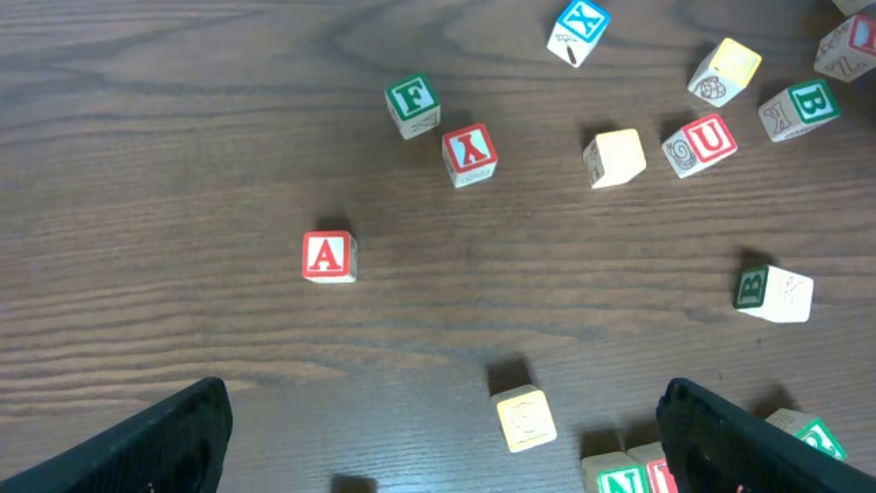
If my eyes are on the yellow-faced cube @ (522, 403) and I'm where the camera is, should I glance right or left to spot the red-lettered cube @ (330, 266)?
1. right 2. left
2

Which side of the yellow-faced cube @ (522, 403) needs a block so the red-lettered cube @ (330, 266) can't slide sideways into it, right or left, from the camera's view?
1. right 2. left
2

